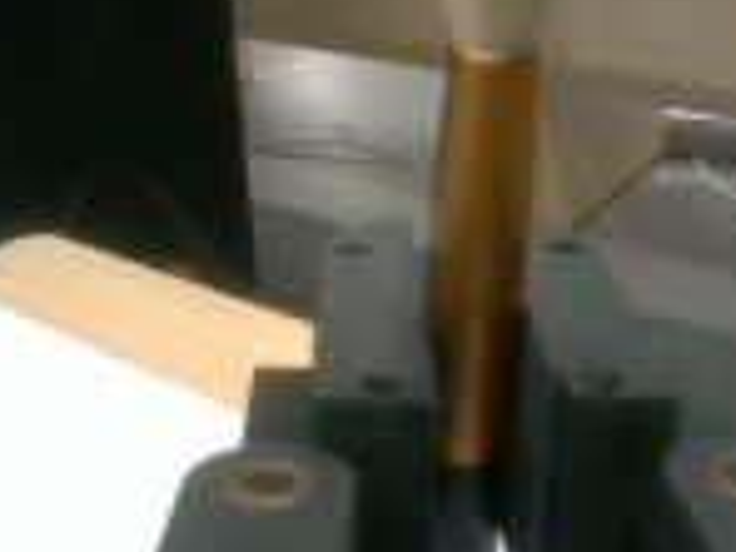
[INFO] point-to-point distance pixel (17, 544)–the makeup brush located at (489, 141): 0.37 m.
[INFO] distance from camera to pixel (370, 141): 2.41 m.
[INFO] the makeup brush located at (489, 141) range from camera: 0.08 m.
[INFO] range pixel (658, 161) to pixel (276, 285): 0.84 m.
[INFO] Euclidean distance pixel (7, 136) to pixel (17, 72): 0.09 m.
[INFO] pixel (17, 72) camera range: 1.40 m.
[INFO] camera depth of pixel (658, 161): 2.19 m.
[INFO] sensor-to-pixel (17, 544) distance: 0.41 m.
